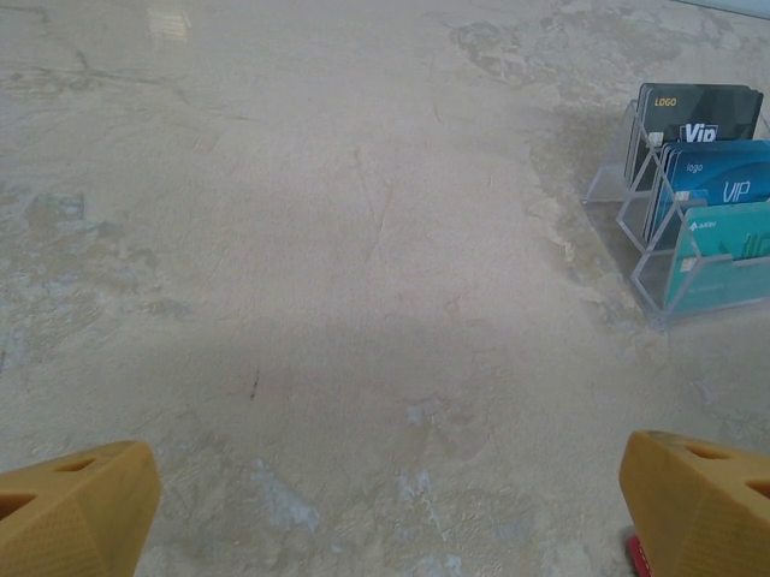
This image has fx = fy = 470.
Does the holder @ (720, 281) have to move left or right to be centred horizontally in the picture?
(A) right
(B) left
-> B
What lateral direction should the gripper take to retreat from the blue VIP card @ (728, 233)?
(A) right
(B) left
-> B
